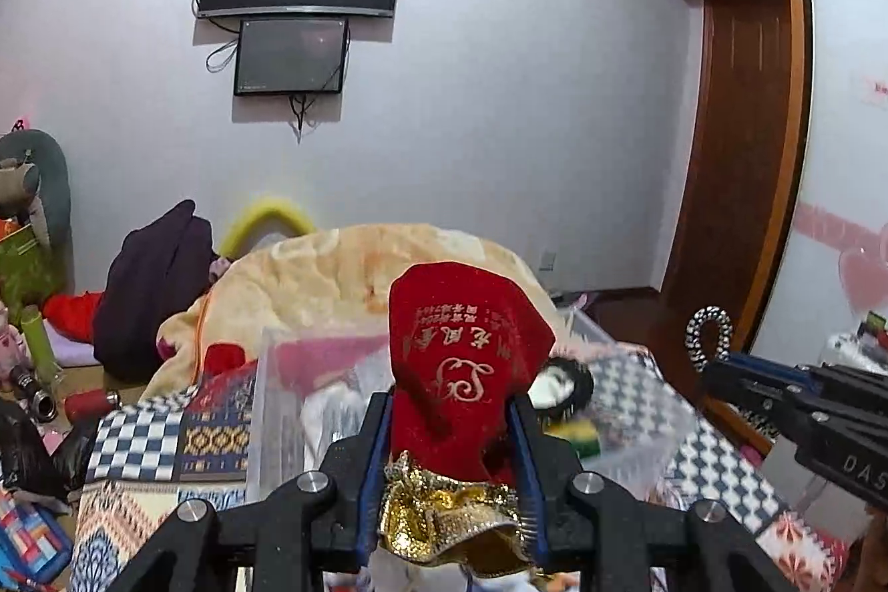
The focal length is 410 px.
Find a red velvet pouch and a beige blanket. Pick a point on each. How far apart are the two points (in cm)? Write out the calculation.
Red velvet pouch: pixel (469, 338), depth ≈ 11.4 cm
Beige blanket: pixel (327, 281), depth ≈ 78.7 cm
Offset across the image ≈ 25.7 cm
Depth offset = 78.7 - 11.4 = 67.3 cm
Distance = √(offset across the image² + depth offset²) = √(25.7² + 67.3²) = 72.0 cm
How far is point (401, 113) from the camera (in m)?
1.473
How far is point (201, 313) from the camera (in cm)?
64.8
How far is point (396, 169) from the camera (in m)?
1.565
